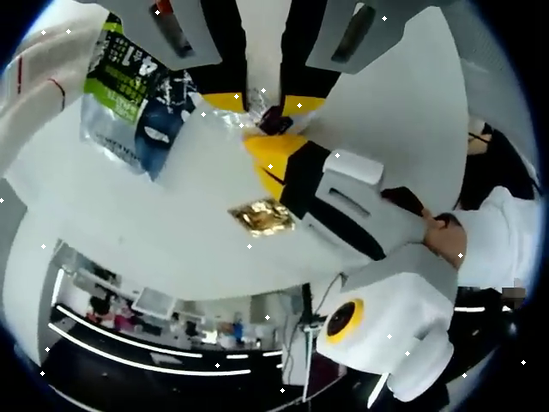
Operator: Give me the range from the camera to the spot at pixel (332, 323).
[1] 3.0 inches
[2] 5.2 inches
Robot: [1]
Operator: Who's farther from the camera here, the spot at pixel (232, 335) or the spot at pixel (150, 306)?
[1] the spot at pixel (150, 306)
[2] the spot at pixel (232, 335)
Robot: [2]
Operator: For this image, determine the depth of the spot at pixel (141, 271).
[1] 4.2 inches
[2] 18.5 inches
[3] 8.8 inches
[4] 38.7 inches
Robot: [2]
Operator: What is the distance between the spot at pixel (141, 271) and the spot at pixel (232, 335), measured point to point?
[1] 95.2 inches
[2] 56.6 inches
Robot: [1]
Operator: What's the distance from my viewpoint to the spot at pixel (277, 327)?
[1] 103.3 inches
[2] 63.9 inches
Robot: [1]
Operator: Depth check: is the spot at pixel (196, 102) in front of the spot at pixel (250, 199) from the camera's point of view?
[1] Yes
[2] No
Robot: [1]
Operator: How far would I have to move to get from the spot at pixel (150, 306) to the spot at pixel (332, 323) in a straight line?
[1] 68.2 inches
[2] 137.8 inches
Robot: [1]
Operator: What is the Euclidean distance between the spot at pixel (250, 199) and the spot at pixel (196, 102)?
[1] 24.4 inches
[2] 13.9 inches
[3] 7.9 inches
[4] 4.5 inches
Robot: [4]
